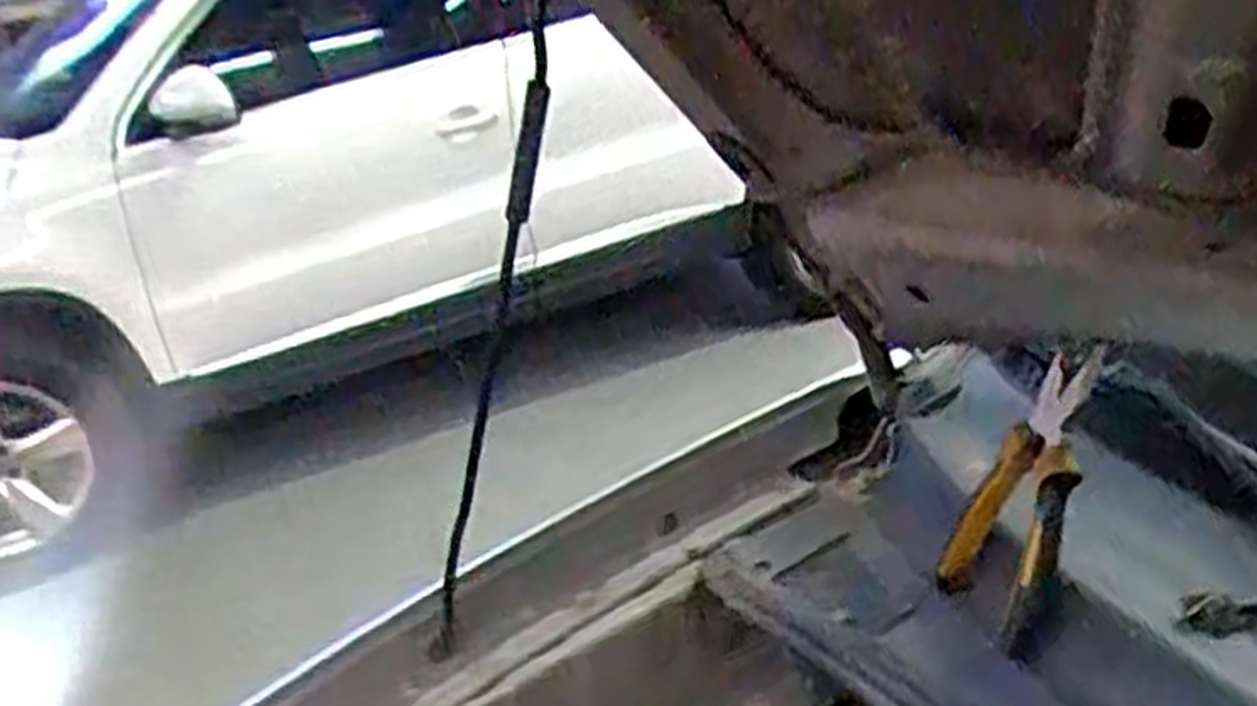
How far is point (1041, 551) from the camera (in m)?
0.703
